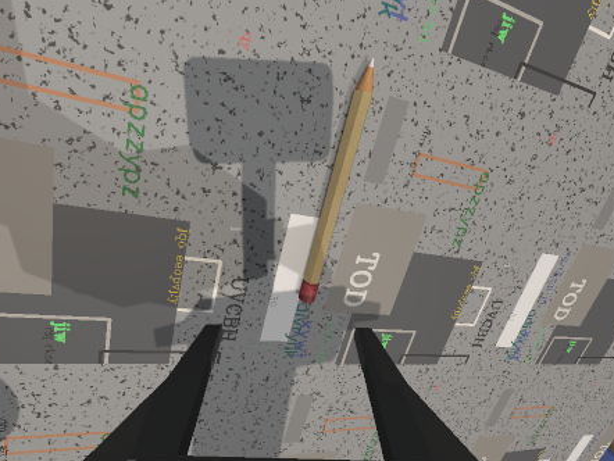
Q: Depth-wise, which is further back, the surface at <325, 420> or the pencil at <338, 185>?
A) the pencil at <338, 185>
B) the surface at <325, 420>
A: B) the surface at <325, 420>
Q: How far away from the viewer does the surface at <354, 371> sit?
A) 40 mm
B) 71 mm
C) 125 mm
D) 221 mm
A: D) 221 mm
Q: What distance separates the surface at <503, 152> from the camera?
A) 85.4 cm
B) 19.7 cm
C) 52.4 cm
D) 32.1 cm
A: B) 19.7 cm
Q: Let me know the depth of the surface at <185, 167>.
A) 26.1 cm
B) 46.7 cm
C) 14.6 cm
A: C) 14.6 cm
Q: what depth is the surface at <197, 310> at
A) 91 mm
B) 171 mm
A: B) 171 mm
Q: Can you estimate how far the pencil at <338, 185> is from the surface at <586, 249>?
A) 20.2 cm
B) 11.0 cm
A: A) 20.2 cm
